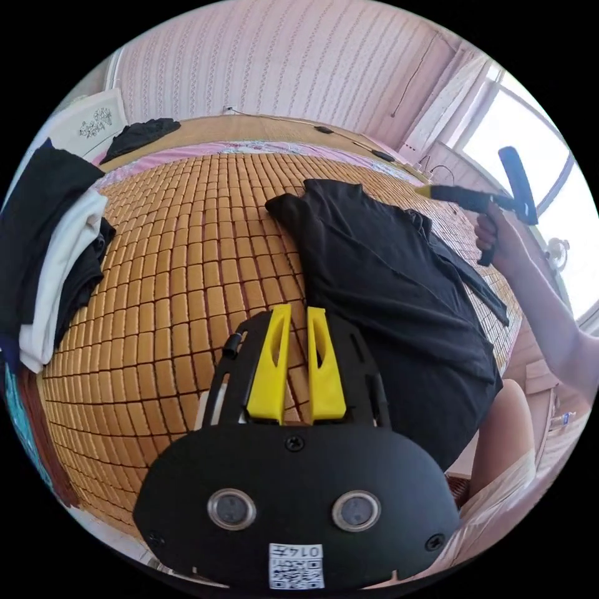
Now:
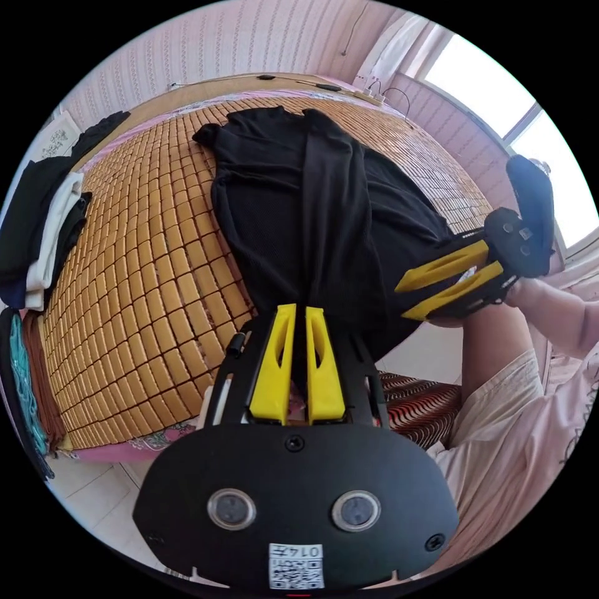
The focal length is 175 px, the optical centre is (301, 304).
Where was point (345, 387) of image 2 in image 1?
on the gripper
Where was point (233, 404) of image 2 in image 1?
on the gripper
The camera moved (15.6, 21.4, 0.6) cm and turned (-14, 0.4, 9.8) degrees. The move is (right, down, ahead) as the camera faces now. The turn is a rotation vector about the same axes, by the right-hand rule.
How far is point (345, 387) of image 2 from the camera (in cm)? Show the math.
Same point in image 1: it moves with the camera, so can't triangulate
Depth ~ 6.9 cm
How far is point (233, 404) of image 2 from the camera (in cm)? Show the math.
Same point in image 1: it moves with the camera, so can't triangulate
Depth ~ 6.0 cm
